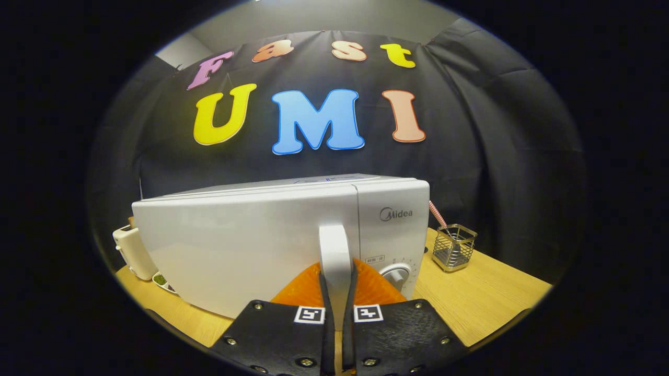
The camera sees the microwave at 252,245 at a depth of 13.4 cm.
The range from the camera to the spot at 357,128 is 58.7 cm.
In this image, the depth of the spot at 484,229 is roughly 53.3 cm.
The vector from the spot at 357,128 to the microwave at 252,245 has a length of 58.0 cm.
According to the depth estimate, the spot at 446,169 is 61.2 cm from the camera.
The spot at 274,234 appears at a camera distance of 13.5 cm.
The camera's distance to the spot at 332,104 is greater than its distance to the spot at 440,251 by 21.7 cm.
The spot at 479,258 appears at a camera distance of 30.9 cm.
